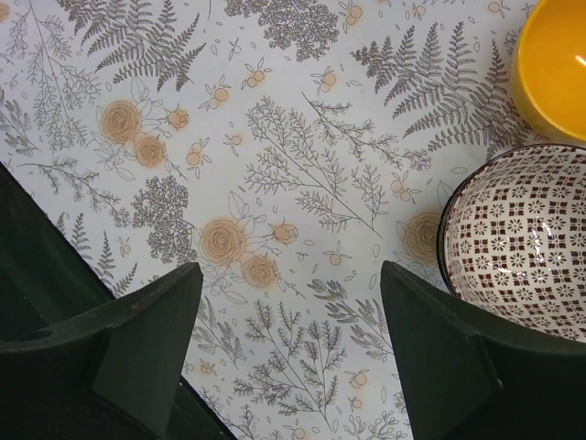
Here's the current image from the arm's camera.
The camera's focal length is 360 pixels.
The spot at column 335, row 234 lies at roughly 11.6 inches from the camera.
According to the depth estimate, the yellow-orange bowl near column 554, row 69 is 10.0 inches from the camera.
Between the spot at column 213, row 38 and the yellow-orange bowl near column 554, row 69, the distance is 10.6 inches.
